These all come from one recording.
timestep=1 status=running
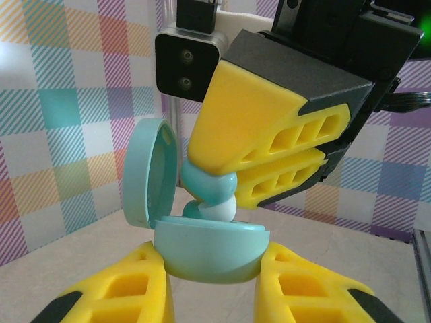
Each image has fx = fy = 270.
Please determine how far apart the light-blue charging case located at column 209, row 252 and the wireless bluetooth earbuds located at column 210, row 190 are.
0.8 inches
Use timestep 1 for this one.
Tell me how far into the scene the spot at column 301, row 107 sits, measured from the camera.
3.1 inches
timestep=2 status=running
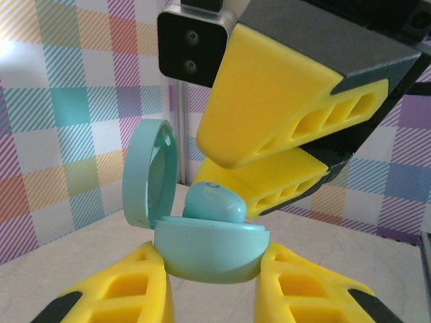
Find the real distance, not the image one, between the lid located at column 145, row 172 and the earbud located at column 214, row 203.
0.9 inches
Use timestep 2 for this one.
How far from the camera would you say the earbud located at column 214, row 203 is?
3.3 inches
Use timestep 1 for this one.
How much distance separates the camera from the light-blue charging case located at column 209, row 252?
2.9 inches
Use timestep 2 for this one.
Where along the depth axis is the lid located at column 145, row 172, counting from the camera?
3.1 inches
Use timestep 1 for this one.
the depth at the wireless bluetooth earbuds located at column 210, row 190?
3.4 inches
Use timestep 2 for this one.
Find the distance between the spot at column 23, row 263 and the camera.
20.9 inches
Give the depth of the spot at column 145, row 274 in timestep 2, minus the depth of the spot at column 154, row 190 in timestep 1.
-1.8 inches
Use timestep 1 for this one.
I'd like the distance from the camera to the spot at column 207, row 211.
3.5 inches
